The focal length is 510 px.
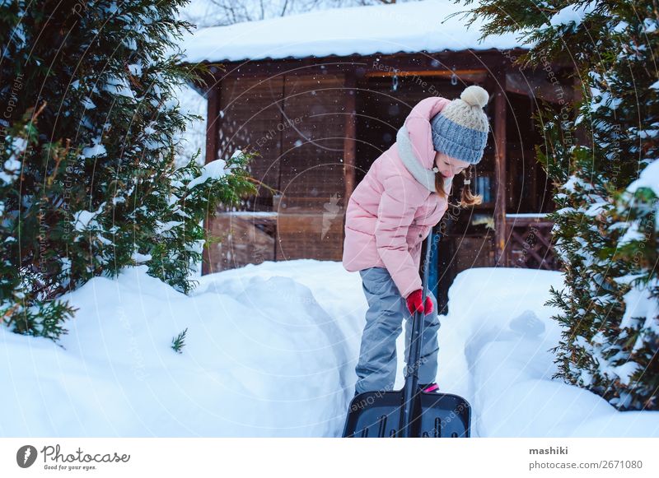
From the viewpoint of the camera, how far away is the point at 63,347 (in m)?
2.03

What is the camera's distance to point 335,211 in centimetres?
750

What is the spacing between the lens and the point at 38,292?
2359mm

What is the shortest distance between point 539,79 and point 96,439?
295 inches

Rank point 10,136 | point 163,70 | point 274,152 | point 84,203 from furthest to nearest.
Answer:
point 274,152, point 163,70, point 84,203, point 10,136

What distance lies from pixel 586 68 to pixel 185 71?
7.07 ft

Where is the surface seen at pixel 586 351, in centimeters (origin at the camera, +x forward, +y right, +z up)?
(216, 109, -48)

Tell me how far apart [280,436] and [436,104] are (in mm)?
1907

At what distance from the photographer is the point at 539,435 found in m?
1.97

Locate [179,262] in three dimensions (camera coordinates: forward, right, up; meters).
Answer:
(3.03, -0.90, -0.14)

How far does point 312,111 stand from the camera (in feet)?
25.3

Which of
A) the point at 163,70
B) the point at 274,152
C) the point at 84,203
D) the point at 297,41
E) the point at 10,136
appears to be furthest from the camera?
the point at 274,152

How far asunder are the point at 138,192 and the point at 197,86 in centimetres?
528

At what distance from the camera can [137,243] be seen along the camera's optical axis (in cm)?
263

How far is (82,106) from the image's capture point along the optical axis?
2410 mm

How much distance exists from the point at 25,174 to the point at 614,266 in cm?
246

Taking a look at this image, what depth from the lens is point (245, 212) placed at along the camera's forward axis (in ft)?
24.6

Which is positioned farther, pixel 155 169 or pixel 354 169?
pixel 354 169

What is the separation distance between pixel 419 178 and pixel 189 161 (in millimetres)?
1438

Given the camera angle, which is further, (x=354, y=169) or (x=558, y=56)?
(x=354, y=169)

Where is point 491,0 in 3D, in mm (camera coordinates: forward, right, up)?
(3049, 974, 1438)

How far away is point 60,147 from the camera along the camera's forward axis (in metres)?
2.16

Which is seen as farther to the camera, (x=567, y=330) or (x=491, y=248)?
(x=491, y=248)
